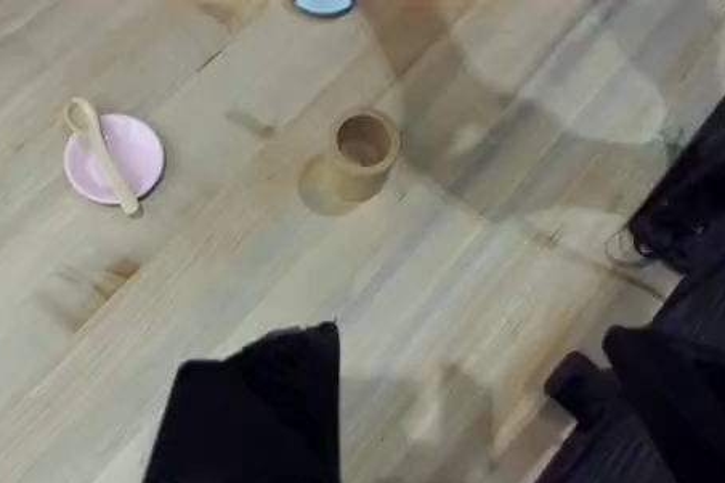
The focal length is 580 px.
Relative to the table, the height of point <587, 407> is twenty-one millimetres.
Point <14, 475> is zero millimetres above the table.
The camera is four hundred seventy-eight millimetres above the table.
